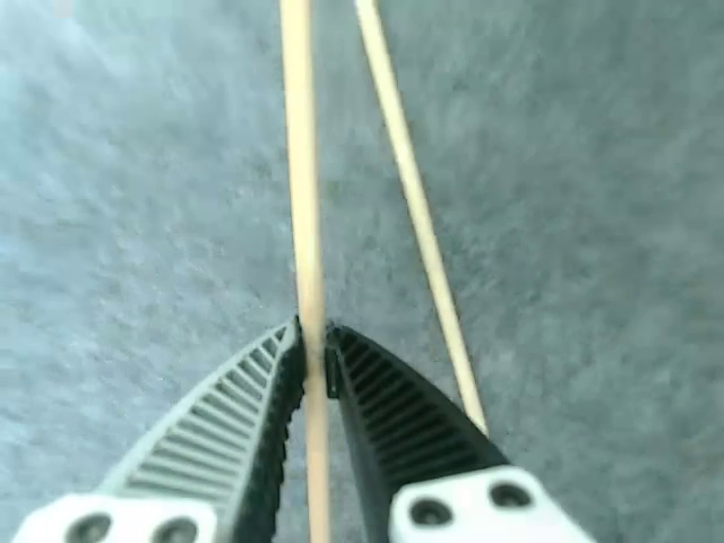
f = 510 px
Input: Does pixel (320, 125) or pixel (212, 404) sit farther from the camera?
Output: pixel (320, 125)
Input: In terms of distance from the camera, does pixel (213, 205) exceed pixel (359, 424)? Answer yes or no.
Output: yes
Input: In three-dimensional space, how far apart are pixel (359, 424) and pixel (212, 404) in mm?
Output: 28 millimetres
